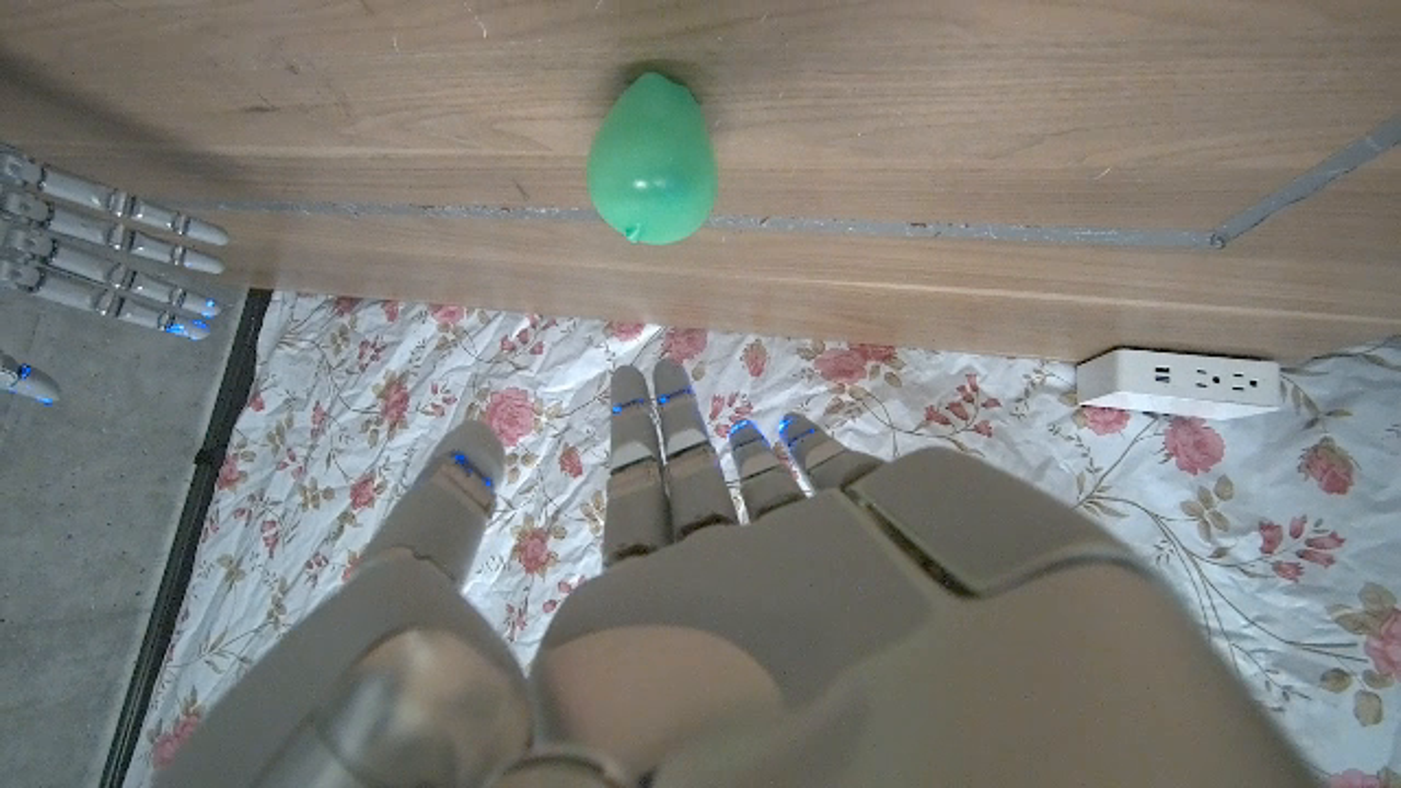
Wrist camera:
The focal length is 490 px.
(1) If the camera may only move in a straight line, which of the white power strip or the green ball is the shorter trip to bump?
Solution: The green ball.
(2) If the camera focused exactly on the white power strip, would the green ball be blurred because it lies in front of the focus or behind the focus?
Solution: In front of the focus.
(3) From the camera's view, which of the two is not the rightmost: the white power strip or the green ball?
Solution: The green ball.
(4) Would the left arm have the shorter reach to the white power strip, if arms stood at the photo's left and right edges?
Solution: No.
